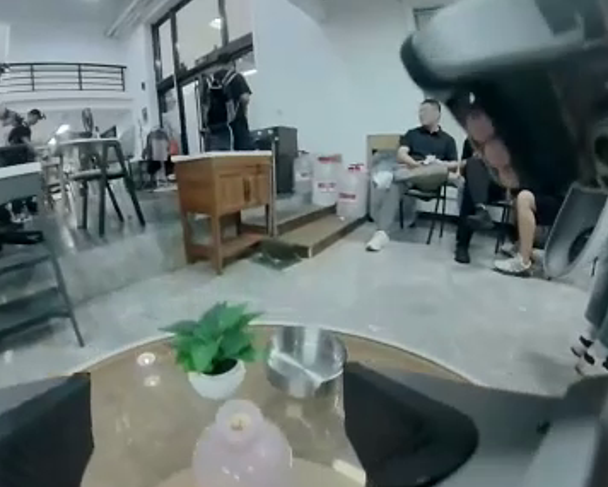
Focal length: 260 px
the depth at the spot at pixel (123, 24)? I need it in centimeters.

Roughly 382.8 cm.

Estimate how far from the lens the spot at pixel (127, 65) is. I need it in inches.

Roughly 180.7 in.

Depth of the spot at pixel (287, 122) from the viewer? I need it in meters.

Roughly 3.547 m.

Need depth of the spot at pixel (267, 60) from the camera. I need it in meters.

Roughly 3.356 m.

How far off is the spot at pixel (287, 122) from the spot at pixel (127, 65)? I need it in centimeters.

Roughly 497.5 cm.

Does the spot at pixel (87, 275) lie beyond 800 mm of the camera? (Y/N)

Y.

